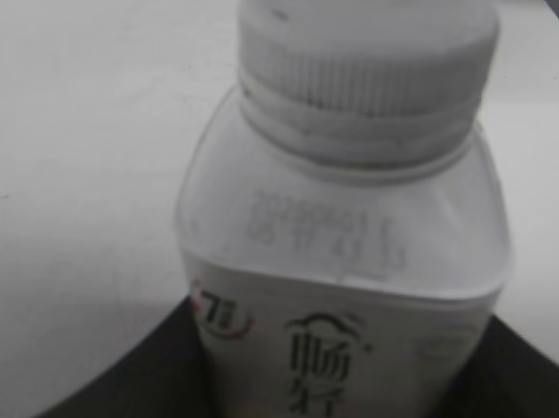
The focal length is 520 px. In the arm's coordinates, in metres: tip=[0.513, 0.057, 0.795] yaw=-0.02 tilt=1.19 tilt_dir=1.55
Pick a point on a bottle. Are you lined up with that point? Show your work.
Bottle: pixel (311, 327)
Where the gripper would land if it went straight down: (323, 381)
Gap right in the picture ~ -0.003 m
Gap up in the picture ~ -0.025 m (measured in the arm's xy plane; from this camera angle, the point appears above the landing spot)
Picture right, in the arm's axes = (cos(yaw), sin(yaw)) = (cos(-0.02), sin(-0.02)) = (1.000, -0.020)
Picture up, in the arm's axes = (-sin(yaw), cos(yaw)) = (0.020, 1.000)
Move = gap right * picture right + gap up * picture up = -0.003 * (1.000, -0.020) + (-0.025) * (0.020, 1.000) = (-0.004, -0.025) m
Goal = tip + move = (0.513, 0.057) + (-0.004, -0.025) = (0.509, 0.032) m
Length of the move = sqrt((-0.004)**2 + (-0.025)**2) = 0.025 m
Lined up (within 0.02 m)? 0.025 >= 0.02, so no
